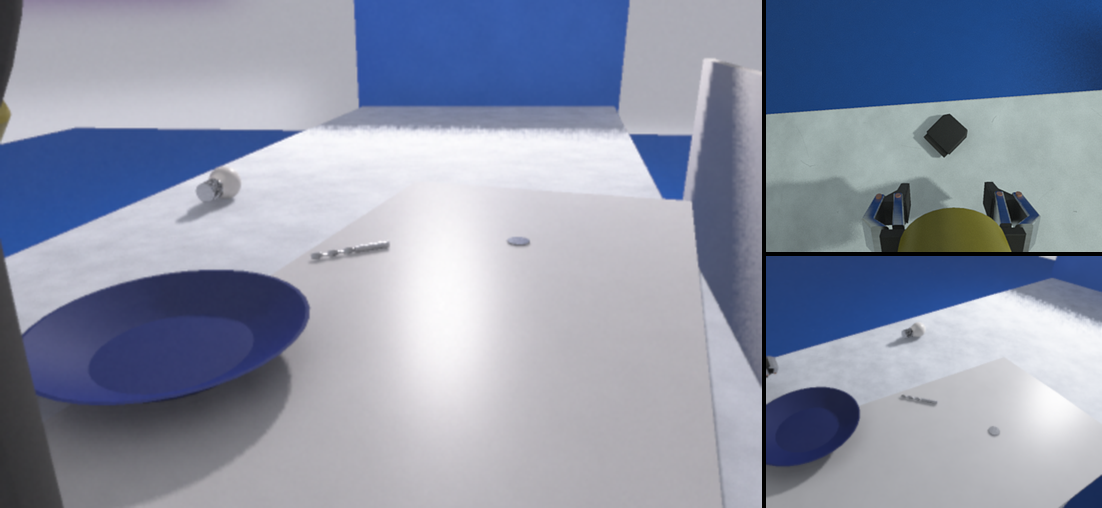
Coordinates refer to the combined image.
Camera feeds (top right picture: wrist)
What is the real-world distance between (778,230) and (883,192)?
0.135 m

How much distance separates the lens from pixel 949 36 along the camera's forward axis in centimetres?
98.1

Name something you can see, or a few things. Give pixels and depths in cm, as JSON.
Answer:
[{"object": "plug", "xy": [946, 134], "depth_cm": 20.7}]

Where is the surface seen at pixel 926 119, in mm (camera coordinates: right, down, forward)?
(-8, -8, 225)

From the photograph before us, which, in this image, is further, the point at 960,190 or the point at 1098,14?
the point at 1098,14

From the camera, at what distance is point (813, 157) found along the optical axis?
238 mm

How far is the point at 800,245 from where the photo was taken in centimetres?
21.5

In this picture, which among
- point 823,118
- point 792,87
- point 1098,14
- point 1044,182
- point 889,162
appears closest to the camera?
point 1044,182

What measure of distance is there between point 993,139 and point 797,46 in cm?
137.6

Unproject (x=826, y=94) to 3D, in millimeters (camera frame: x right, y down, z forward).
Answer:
(-580, -168, 1024)

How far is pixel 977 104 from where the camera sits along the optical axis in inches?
8.61

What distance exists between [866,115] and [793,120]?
105 millimetres

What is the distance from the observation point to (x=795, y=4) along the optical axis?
1225mm

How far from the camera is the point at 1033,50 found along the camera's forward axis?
2.914ft

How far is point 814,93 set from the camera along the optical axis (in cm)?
103.9

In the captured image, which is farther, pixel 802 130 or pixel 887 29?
pixel 887 29

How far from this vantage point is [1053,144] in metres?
0.196

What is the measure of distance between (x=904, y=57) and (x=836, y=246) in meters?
0.927
